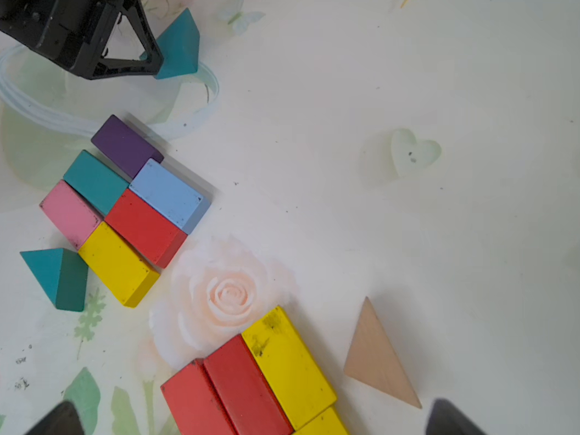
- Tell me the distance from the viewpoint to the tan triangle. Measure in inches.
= 7.7
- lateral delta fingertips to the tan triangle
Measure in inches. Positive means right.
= +2.5
